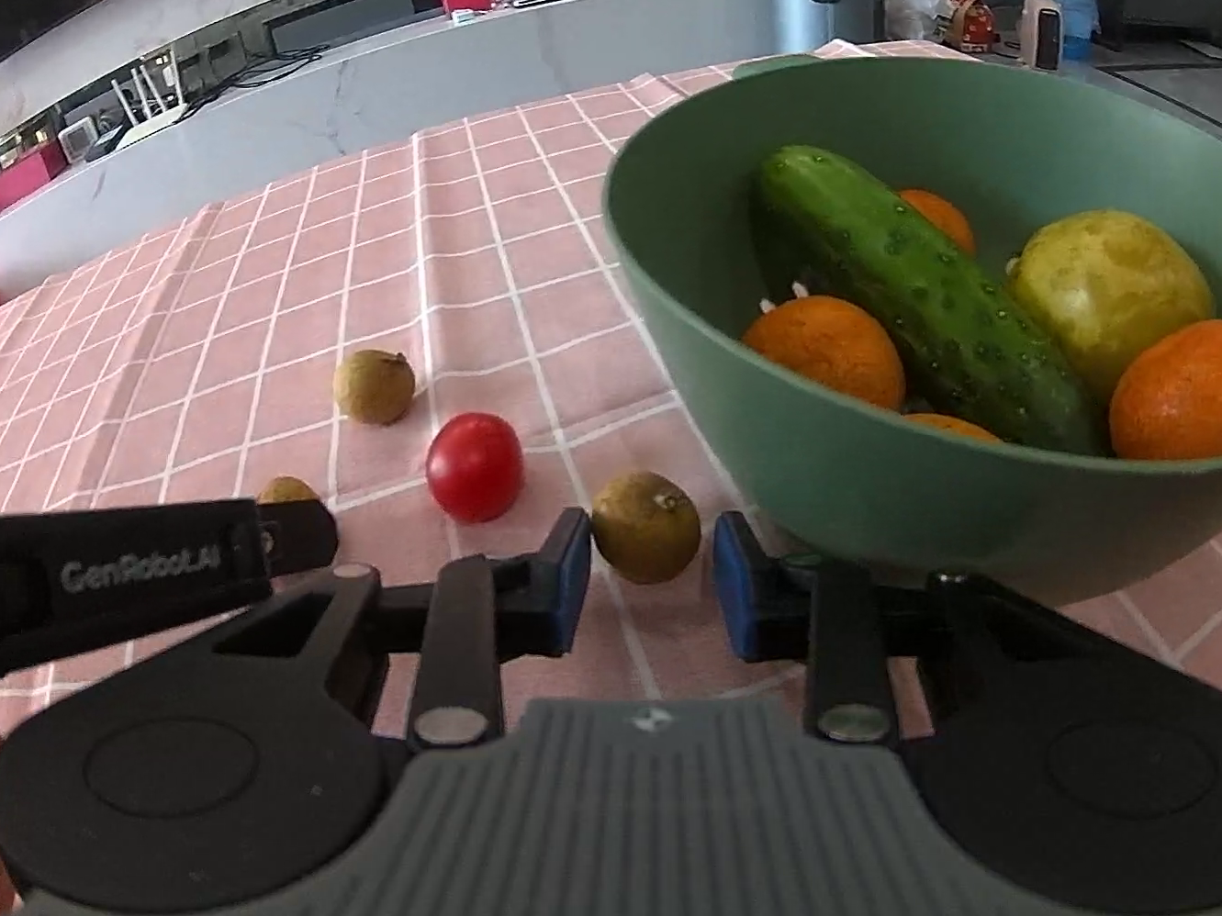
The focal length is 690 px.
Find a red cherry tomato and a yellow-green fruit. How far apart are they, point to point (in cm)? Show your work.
Red cherry tomato: pixel (474, 459), depth ≈ 17.3 cm
Yellow-green fruit: pixel (647, 525), depth ≈ 13.4 cm
Difference across the image ≈ 4.6 cm
Depth difference = 17.3 - 13.4 = 3.9 cm
Straight-line distance = √(difference across the image² + depth difference²) = √(4.6² + 3.9²) = 6.0 cm
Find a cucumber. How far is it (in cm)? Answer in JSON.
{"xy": [969, 347], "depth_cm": 15.2}
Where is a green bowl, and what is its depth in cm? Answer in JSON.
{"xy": [1025, 149], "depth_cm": 20.9}
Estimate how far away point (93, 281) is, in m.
0.37
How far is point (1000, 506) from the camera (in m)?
0.09
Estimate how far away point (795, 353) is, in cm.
15.9
